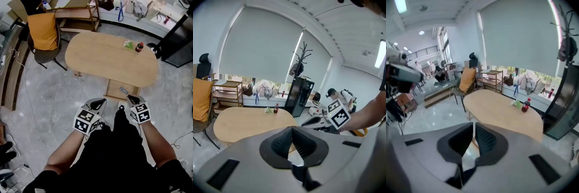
The image puts the bottle at [526, 106] at a depth of 49.9 centimeters.
Seen from the camera, the spot at [502, 119] lies at a depth of 51.8 centimeters.
In camera coordinates, the spot at [489, 100] has a depth of 75.6 centimeters.
The spot at [471, 100] has a depth from the camera of 78.5 centimeters.
